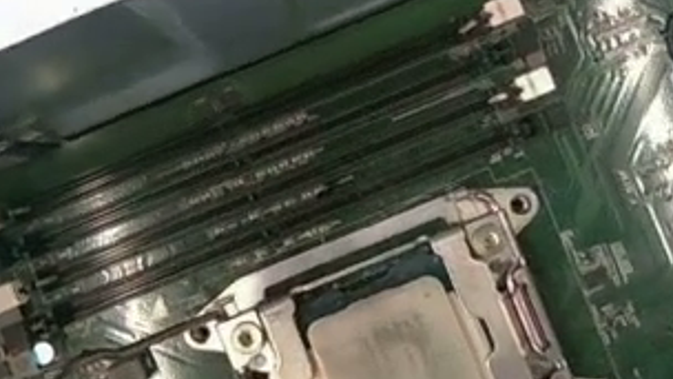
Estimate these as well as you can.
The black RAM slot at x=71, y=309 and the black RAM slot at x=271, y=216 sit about 60 mm from each other.
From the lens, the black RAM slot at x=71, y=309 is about 241 mm away.
